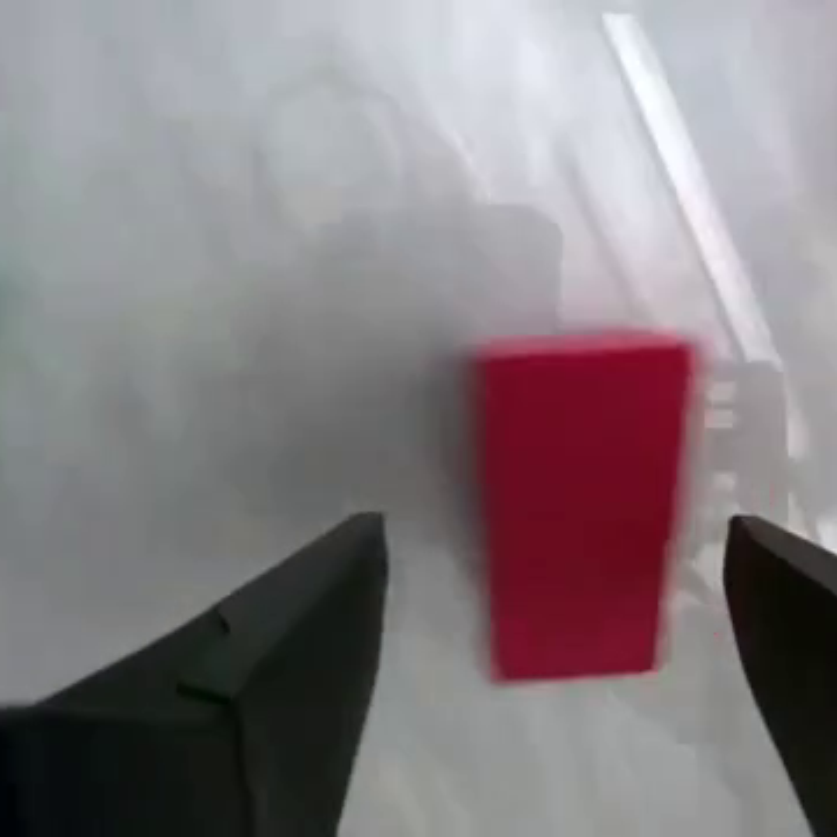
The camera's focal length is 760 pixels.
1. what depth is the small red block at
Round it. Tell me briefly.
Depth: 11 centimeters.
